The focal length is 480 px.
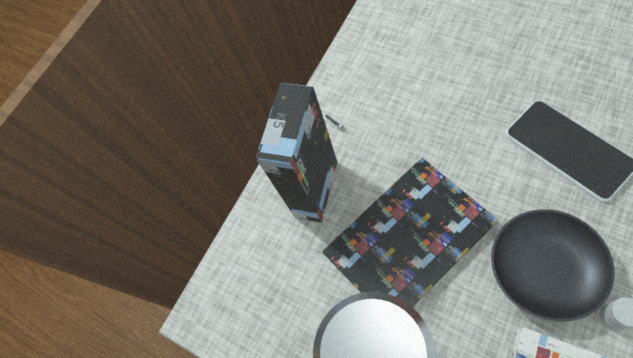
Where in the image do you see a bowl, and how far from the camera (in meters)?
(552, 265), 0.547 meters

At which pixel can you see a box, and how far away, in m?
(298, 152), 0.480 m

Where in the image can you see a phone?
(571, 151)

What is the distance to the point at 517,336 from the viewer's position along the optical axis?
20.73 inches

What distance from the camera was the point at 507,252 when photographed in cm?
55.8

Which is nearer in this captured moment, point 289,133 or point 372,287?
point 289,133

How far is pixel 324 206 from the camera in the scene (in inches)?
24.38

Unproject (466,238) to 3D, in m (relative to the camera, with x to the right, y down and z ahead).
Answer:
(0.178, 0.070, 0.569)

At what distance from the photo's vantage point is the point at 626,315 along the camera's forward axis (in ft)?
1.58

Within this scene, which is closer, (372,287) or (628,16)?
(372,287)

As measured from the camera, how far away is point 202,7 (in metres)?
0.81

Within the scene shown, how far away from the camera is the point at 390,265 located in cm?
57.2

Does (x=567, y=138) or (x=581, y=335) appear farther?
(x=567, y=138)

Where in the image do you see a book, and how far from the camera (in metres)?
(410,236), 0.582 metres

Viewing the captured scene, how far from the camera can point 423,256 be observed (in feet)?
1.87

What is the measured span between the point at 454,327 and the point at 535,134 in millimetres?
263

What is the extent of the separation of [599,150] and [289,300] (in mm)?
421

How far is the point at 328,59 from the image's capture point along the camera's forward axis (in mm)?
726

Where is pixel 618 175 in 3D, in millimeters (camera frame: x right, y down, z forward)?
(358, -4, 570)

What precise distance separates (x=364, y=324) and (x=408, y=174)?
42.3 centimetres

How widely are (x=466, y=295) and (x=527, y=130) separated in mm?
227
